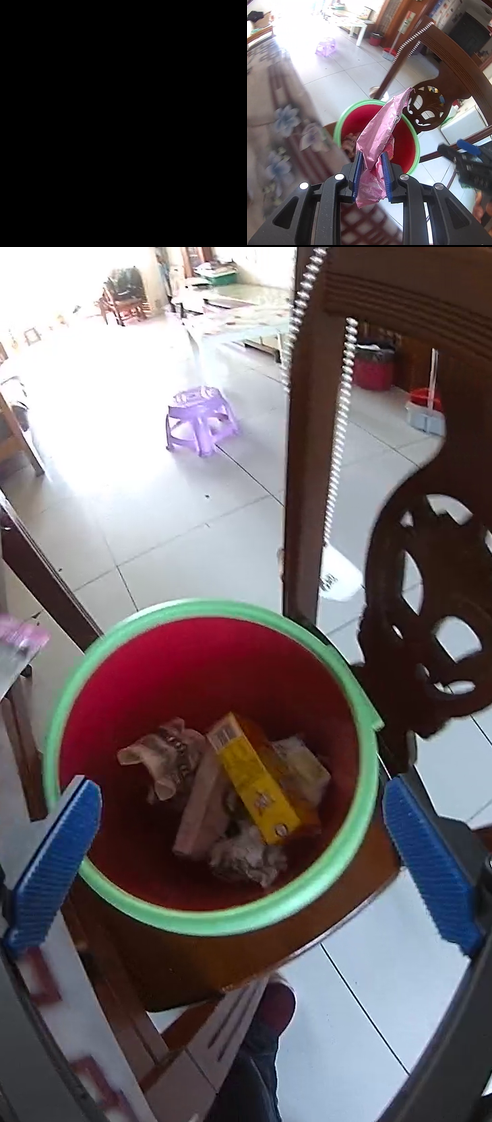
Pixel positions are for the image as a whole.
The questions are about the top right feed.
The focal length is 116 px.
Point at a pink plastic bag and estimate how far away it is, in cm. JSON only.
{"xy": [381, 132], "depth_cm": 12.2}
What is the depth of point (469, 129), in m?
1.017
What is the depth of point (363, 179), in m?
0.102
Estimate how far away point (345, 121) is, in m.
0.301
